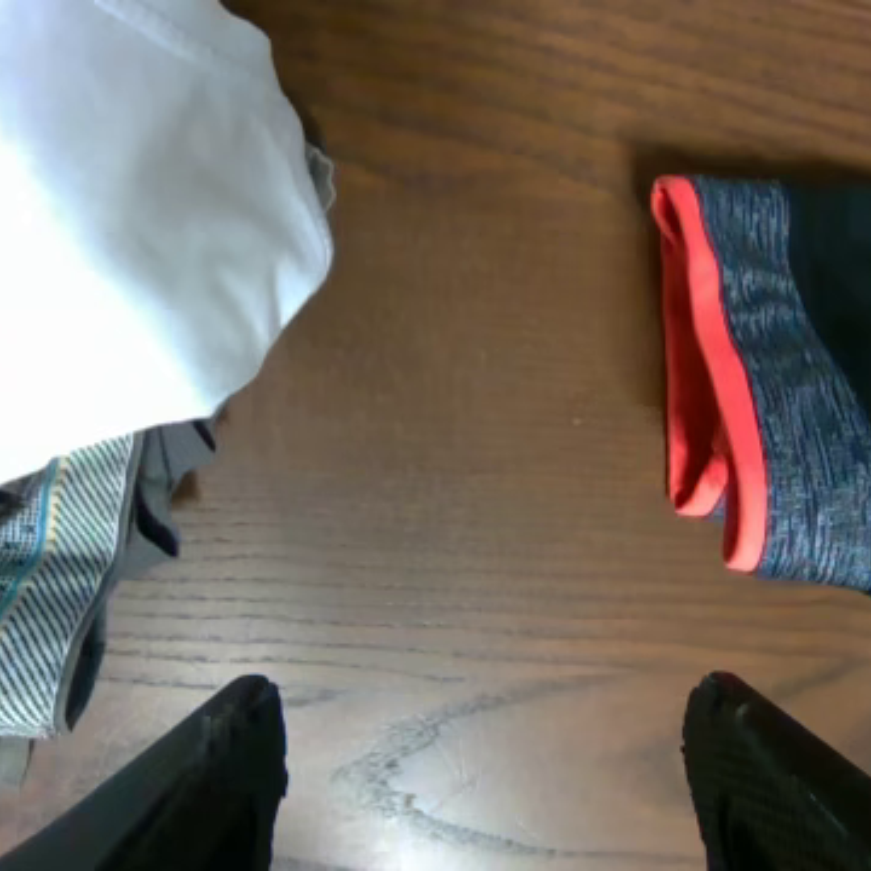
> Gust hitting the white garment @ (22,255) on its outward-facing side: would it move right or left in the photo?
Right.
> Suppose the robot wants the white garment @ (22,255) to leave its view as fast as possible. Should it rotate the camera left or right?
Right.
